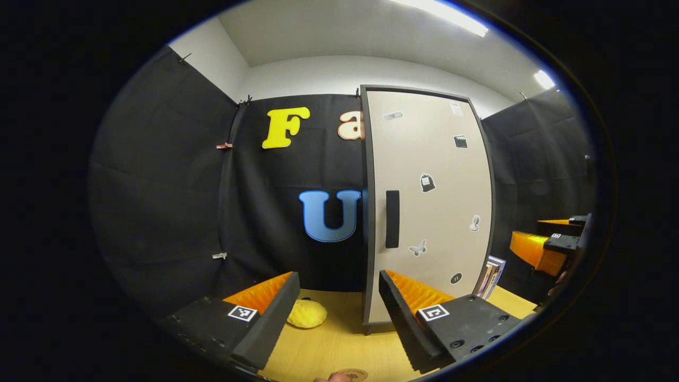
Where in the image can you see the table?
(329, 349)

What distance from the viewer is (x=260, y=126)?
91.7 cm

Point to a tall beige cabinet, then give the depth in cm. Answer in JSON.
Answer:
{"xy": [430, 207], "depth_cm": 37.5}

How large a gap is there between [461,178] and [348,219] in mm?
599

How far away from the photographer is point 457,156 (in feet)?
1.250

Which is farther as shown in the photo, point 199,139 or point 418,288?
point 199,139

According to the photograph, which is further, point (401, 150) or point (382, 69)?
point (382, 69)

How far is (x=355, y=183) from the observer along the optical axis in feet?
2.893

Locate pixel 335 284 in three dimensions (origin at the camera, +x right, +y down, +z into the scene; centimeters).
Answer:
(-1.5, 58.7, 83.2)

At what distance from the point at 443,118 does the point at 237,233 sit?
1.128 m

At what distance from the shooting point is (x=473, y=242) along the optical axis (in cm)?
36.2

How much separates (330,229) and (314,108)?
82.9 centimetres

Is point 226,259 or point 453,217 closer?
point 453,217

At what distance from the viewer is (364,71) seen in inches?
38.72

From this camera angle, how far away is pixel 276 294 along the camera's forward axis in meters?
0.097

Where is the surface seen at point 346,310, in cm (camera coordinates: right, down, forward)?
(3.8, 63.1, 61.6)

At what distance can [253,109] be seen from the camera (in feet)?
3.042

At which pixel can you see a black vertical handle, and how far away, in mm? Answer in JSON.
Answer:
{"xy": [392, 218], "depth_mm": 364}

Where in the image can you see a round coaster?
[353, 375]

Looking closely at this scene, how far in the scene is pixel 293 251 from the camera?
0.846m

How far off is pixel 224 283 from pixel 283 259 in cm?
44.8
